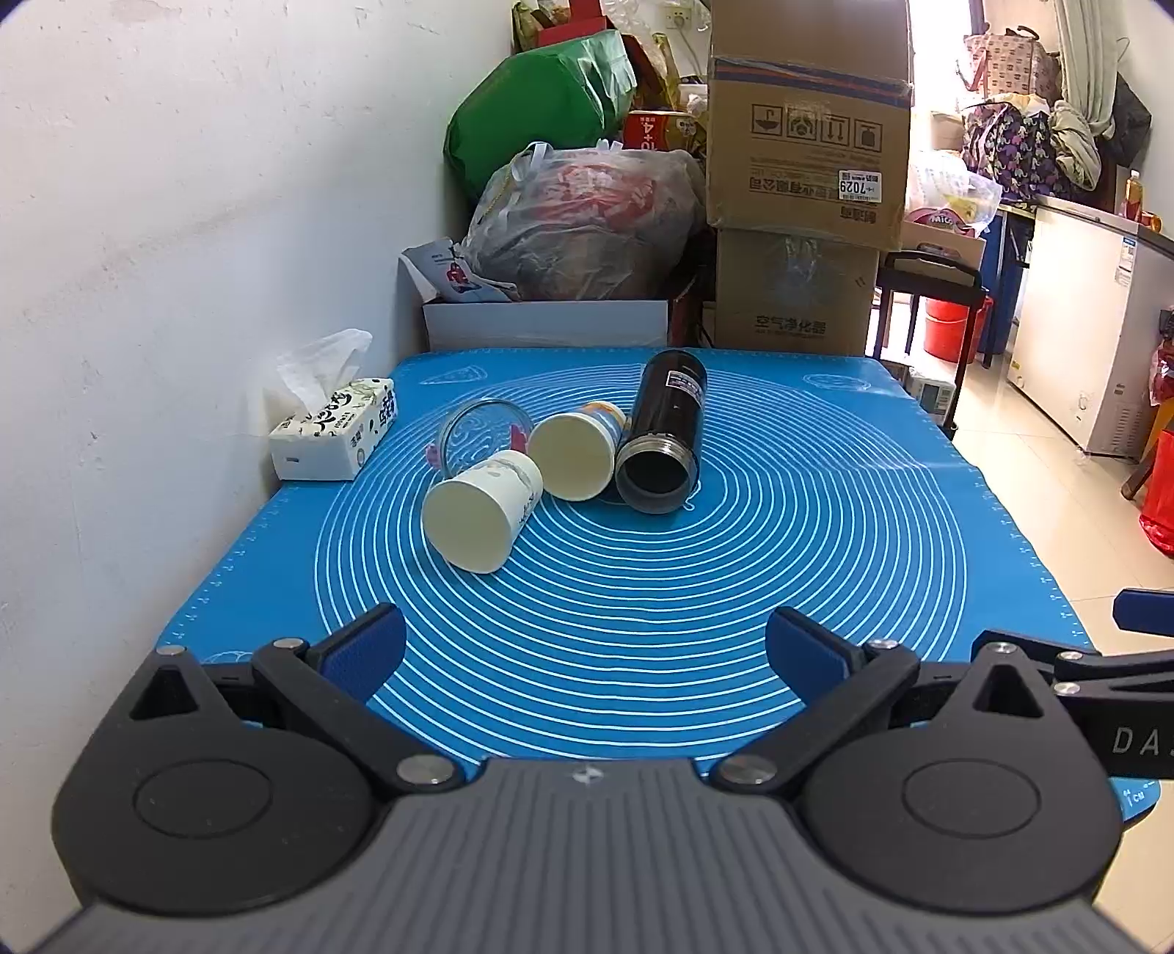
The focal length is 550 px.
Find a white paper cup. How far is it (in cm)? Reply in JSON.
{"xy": [475, 514], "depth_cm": 34.7}
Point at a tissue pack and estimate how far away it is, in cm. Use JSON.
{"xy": [328, 445], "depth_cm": 45.3}
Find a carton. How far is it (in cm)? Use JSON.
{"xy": [808, 84], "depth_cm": 49.5}
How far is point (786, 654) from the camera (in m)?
0.121
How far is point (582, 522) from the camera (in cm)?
41.6
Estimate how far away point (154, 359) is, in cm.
31.1
